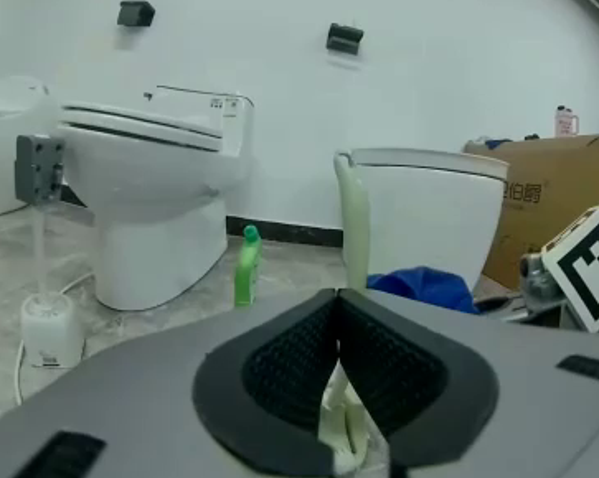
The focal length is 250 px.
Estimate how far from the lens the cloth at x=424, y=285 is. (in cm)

Depth: 19.4 centimeters.

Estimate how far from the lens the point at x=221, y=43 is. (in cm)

Depth: 97.1 centimeters.

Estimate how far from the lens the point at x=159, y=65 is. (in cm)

Depth: 99.3 centimeters.

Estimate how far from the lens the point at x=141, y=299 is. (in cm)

Depth: 57.6 centimeters.

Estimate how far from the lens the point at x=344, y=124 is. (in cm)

Depth: 111.3 centimeters.

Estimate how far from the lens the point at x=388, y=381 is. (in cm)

Depth: 8.0 centimeters.

